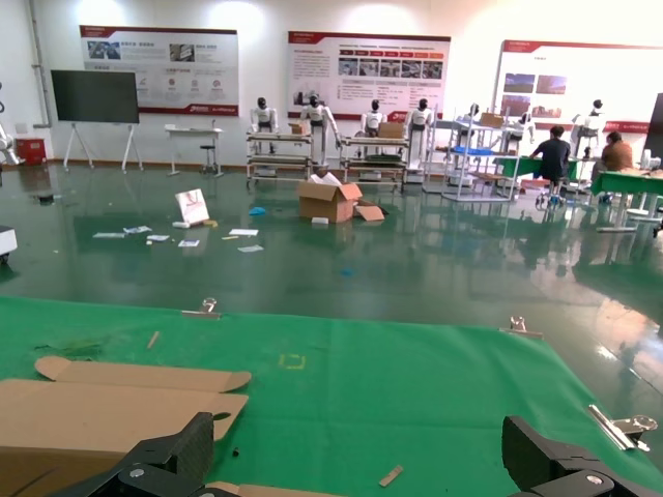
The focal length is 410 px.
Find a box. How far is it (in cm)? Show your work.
Pixel: (321, 201)
Edges: (300, 201), (354, 203)
Apparent span = sqrt((354 - 300)^2 + (203 - 201)^2) = 54 px
Actual span ≈ 58.5 cm
Depth = focal length * actual span / apparent span = 410 * 58.5 / 54 = 444.2 cm
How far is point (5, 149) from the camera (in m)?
2.56
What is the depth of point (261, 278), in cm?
307.3
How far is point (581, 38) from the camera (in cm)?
621.2
